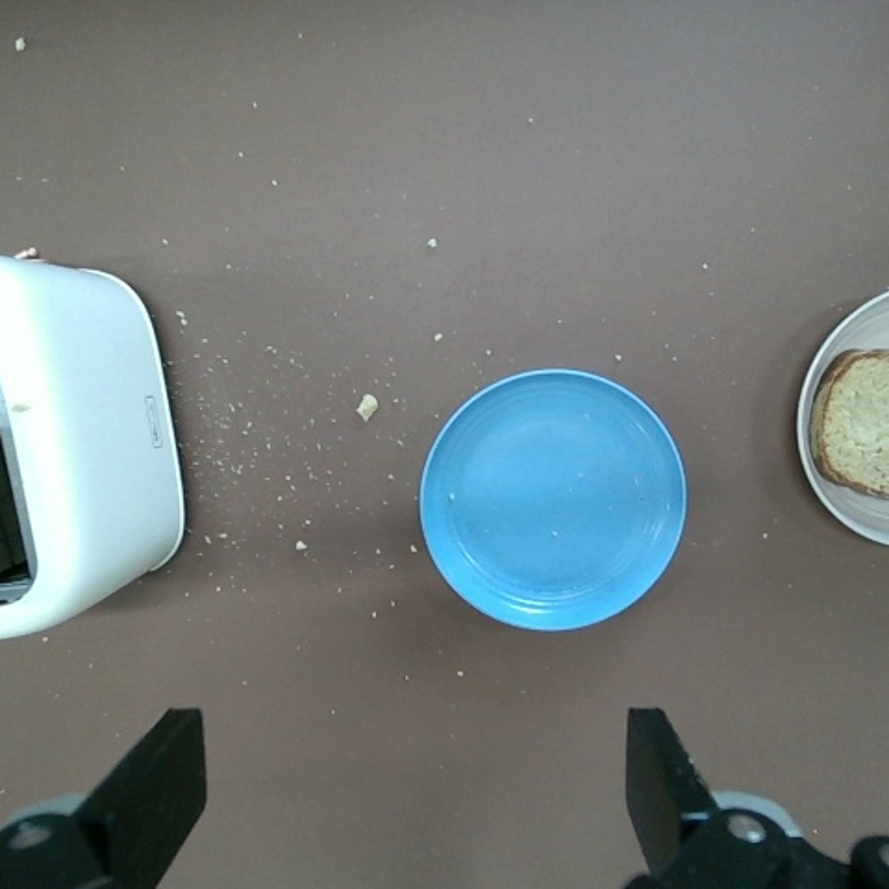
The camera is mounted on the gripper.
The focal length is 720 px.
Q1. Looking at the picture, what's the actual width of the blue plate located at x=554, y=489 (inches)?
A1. Around 7.8in, I'd say.

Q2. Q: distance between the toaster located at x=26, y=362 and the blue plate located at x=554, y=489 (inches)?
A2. It comes to 14.0in.

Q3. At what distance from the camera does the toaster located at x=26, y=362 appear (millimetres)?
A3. The camera is 388mm from the toaster located at x=26, y=362.

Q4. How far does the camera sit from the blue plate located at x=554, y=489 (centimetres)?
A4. It's about 54.9cm away.

